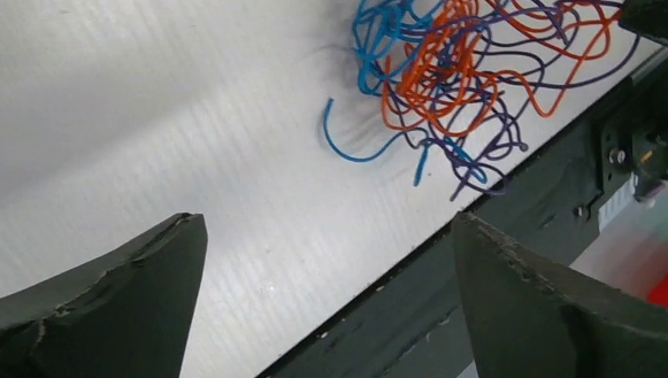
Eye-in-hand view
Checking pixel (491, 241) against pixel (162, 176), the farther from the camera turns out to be pixel (162, 176).
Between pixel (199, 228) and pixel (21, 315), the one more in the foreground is pixel (21, 315).
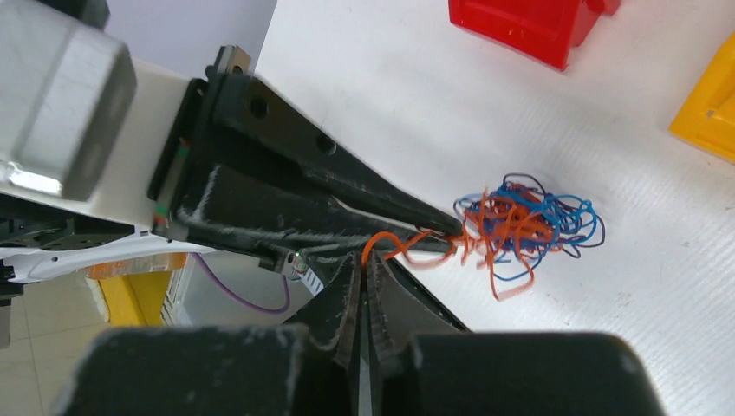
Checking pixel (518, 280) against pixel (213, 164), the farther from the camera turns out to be pixel (518, 280).
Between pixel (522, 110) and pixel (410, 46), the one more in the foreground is pixel (522, 110).
